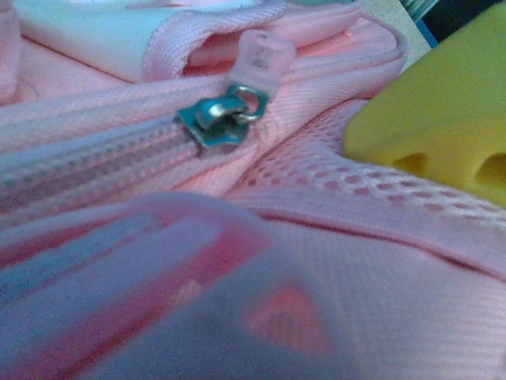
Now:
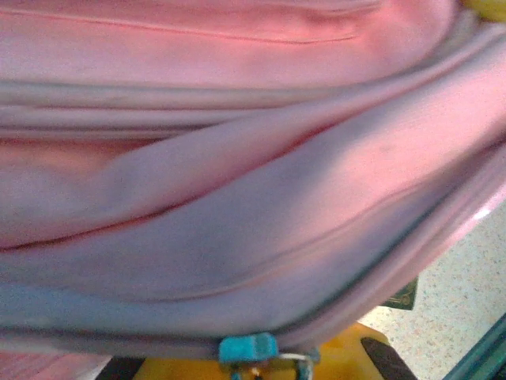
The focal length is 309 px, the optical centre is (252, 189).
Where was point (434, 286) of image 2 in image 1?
out of view
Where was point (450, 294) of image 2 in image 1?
out of view
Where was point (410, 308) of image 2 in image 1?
out of view
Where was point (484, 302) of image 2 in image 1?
out of view
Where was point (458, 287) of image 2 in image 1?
out of view
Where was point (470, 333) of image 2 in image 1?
out of view
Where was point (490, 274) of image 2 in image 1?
out of view
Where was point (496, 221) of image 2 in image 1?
out of view
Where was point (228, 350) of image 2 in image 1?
on the gripper
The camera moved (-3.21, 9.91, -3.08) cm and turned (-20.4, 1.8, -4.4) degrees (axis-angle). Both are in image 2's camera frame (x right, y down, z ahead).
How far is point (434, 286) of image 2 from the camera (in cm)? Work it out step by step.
In image 1: out of view, so can't triangulate
Depth by eye ≈ 33.4 cm
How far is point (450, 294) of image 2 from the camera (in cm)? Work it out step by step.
In image 1: out of view, so can't triangulate
Depth by eye ≈ 34.5 cm
